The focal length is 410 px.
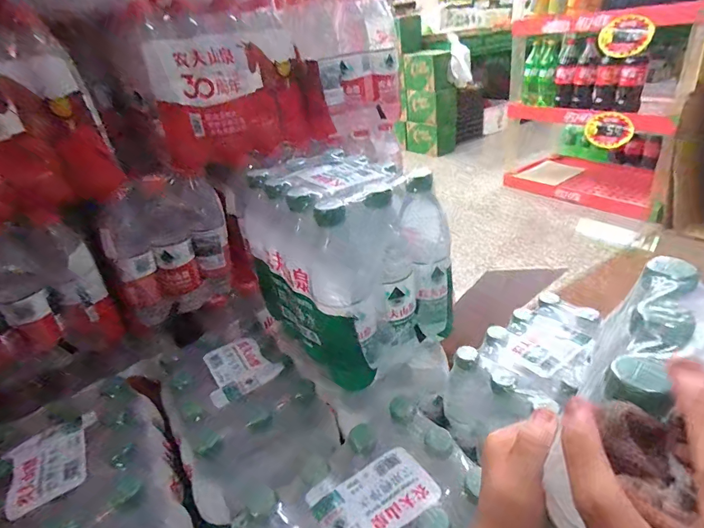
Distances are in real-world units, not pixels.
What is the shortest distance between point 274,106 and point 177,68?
168mm

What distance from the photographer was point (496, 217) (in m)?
2.060

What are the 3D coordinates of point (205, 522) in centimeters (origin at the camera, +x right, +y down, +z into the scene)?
(-16.9, 29.9, 48.0)

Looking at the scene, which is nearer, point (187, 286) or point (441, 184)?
point (187, 286)

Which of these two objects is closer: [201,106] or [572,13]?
[201,106]

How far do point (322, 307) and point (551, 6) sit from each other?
223.8cm

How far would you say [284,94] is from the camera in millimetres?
760

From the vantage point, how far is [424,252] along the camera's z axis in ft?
1.581

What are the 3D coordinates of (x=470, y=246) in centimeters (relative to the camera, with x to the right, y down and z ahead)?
(51.8, -7.6, 178.0)

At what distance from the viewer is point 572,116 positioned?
2.056 metres

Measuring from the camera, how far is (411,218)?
0.465m

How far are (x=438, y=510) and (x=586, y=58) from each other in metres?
2.147

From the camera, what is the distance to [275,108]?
29.96 inches

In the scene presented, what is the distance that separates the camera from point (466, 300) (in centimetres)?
75.4

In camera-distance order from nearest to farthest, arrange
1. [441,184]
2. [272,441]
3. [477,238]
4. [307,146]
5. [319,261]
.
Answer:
[319,261] → [272,441] → [307,146] → [477,238] → [441,184]

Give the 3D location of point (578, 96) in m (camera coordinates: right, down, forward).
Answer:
(1.092, -0.805, 1.950)

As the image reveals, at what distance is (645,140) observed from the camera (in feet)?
7.229

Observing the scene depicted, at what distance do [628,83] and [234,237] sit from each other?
6.277 ft

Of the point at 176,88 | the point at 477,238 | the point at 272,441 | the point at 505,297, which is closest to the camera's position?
the point at 272,441

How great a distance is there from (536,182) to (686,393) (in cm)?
234.7

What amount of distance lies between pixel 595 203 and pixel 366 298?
203.1 cm

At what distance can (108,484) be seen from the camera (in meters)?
0.424

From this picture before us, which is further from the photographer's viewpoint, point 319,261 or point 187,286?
point 187,286
